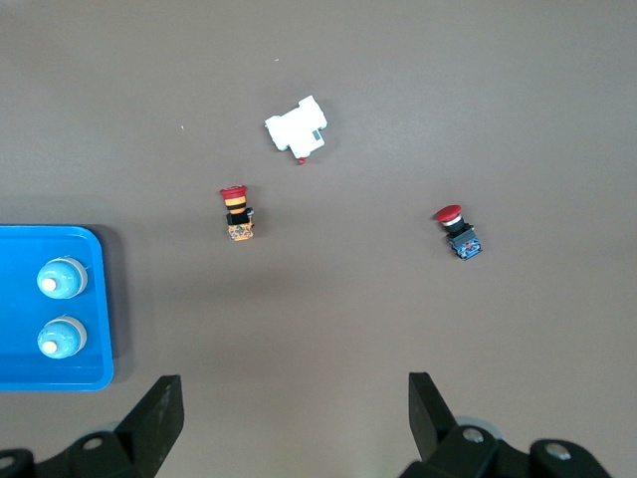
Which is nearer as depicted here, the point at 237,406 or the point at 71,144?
the point at 71,144

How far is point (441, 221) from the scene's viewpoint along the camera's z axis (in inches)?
21.99

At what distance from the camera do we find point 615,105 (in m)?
0.55

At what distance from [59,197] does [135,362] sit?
286mm

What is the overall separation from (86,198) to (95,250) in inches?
3.29

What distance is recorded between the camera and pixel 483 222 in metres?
0.58

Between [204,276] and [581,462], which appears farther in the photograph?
[204,276]

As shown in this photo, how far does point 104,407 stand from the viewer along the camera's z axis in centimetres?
64.5

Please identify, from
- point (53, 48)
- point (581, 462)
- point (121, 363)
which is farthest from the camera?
point (121, 363)

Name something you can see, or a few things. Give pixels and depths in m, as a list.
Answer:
- tray (20,309): 0.612 m

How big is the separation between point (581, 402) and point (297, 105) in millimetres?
666

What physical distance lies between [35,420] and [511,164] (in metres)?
0.88

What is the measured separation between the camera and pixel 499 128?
0.56 meters

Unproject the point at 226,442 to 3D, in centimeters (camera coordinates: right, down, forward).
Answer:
(-16.2, 34.6, 65.5)

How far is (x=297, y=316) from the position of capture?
611 mm

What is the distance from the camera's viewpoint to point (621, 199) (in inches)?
22.53

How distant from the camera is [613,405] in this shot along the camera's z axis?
637mm

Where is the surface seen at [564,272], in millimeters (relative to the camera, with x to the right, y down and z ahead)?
(379, 50, 594)
